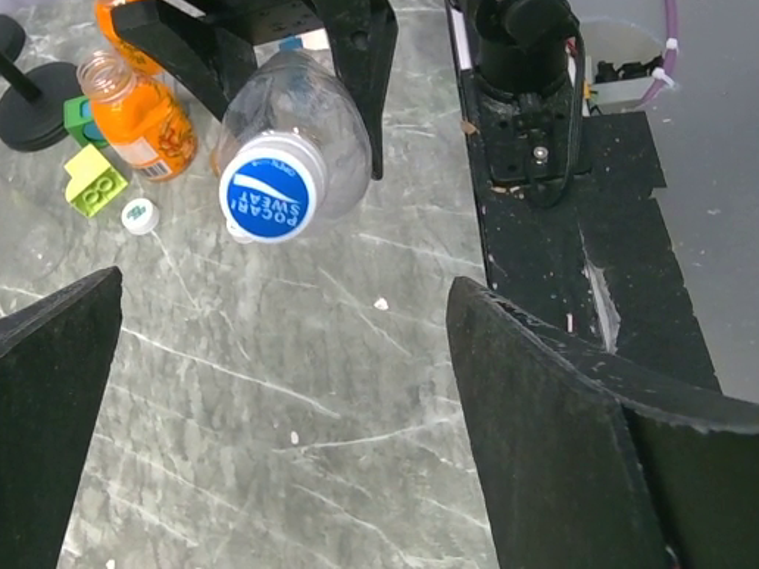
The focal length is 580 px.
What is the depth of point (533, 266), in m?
0.386
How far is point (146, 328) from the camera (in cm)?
44.3
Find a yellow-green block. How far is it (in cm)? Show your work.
Location: (94, 185)
Edges: (69, 160), (108, 203)
Span in pixels = √((108 − 69)² + (203 − 160)²) = 58 px
Real span ≈ 4.9 cm
Depth = focal length × real span ÷ span in pixels = 580 × 4.9 ÷ 58 = 49.0 cm
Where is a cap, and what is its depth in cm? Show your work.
Location: (274, 180)
Edges: (272, 131), (272, 241)
Span in pixels = 241 − 131 = 110 px
Real span ≈ 3.4 cm
Depth = focal length × real span ÷ span in pixels = 580 × 3.4 ÷ 110 = 17.9 cm
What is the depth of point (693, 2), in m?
0.452
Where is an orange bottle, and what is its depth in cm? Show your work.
Location: (147, 127)
Edges: (84, 62), (188, 166)
Span in pixels = √((188 − 84)² + (166 − 62)²) = 147 px
Real span ≈ 12.0 cm
Depth = focal length × real span ÷ span in pixels = 580 × 12.0 ÷ 147 = 47.3 cm
